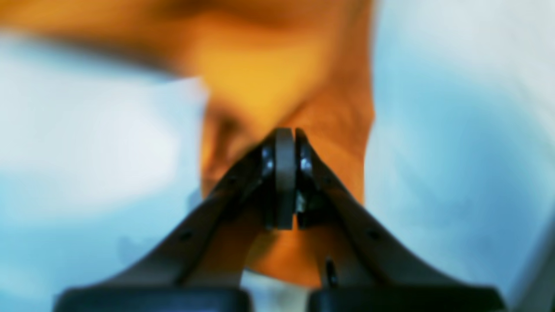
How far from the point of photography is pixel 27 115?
99 millimetres

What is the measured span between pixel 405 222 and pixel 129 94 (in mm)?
168

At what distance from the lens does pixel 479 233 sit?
15.5 centimetres

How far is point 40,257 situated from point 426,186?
0.203 meters

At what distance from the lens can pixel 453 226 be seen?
152mm

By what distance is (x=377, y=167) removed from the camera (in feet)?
0.464

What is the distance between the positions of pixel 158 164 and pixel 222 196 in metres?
0.053

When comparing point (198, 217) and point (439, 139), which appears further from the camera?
point (439, 139)

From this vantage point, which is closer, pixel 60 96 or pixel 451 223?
pixel 60 96

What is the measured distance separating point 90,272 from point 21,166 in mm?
55

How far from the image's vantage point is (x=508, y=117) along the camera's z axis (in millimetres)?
154

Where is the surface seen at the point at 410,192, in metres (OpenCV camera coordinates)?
(0.079, 0.021, 0.146)

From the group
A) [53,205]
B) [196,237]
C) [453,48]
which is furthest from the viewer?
[453,48]

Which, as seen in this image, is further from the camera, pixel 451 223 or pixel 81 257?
pixel 451 223

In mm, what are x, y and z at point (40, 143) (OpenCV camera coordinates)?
(-104, -6, 100)

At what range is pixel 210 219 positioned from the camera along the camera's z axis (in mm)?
68

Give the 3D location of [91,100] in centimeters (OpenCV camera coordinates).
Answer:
(-8.6, -2.6, 10.5)

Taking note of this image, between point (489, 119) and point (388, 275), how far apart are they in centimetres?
15.9

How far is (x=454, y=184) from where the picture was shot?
0.150 m

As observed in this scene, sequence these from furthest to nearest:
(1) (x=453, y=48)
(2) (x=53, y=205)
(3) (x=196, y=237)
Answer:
(1) (x=453, y=48) > (2) (x=53, y=205) > (3) (x=196, y=237)

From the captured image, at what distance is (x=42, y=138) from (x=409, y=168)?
18.7 centimetres

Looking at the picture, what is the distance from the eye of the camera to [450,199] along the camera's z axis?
0.150m

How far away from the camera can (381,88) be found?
0.461 ft
